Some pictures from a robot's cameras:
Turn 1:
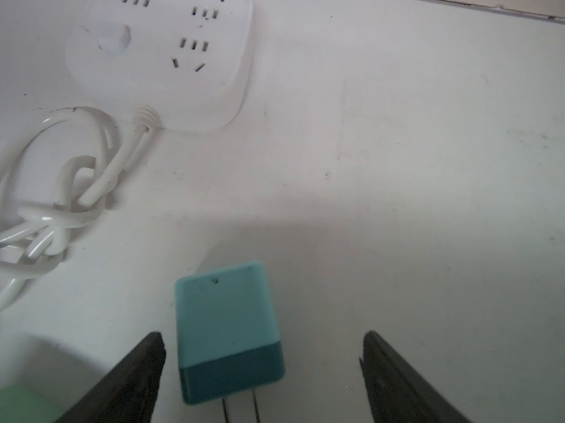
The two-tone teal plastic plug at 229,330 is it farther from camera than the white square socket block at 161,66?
no
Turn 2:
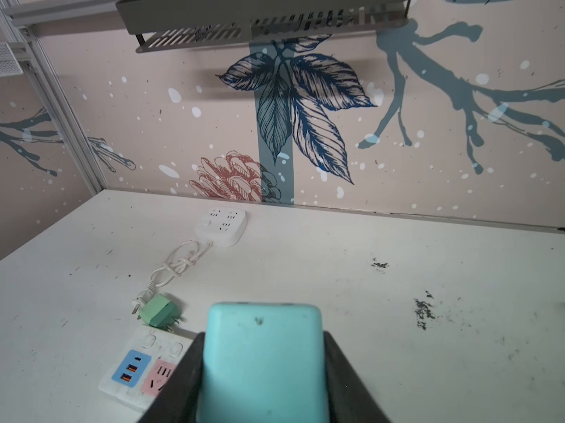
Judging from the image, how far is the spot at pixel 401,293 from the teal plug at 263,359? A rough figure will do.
0.38 metres
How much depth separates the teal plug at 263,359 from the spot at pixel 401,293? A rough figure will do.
0.32 metres
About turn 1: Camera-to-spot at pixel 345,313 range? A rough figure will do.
0.13 metres
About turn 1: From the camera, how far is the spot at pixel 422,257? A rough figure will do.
0.14 metres
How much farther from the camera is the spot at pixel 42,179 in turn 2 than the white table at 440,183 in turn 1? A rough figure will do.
0.43 metres
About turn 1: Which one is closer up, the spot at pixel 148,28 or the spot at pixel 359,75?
the spot at pixel 148,28
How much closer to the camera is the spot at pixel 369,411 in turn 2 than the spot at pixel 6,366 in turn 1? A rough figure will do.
0.04 metres
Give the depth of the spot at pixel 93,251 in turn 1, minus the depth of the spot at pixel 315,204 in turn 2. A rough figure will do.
-0.50 metres
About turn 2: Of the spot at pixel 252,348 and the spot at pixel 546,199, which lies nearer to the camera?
the spot at pixel 252,348
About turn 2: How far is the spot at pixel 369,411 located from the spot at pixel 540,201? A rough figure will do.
0.66 metres
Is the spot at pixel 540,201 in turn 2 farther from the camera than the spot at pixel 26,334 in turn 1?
yes
